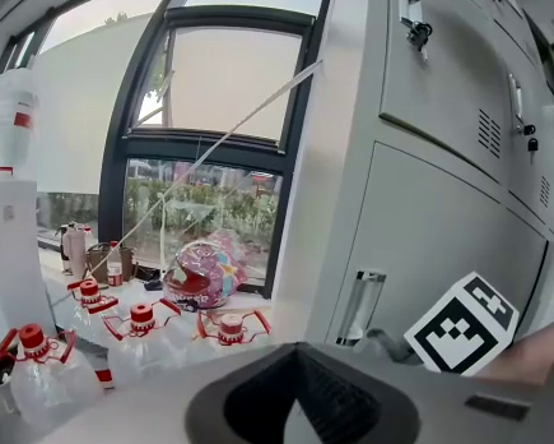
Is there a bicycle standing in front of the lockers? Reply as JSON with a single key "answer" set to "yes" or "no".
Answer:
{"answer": "no"}
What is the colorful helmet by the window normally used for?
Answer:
It is worn to protect a rider's head.
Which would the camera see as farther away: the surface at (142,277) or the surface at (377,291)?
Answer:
surface at (142,277)
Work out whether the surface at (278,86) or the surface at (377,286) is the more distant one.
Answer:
surface at (278,86)
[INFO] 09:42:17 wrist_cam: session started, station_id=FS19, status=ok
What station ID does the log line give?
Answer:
FS19
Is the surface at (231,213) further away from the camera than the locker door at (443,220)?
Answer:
yes
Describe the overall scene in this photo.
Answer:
This is an indoor spot beside a dark-framed window with plants visible outside. Large clear bottles with red caps stand near the window, along with a patterned helmet. Grey metal lockers with keys in their locks fill the right side, and part of the gripper shows at the bottom.
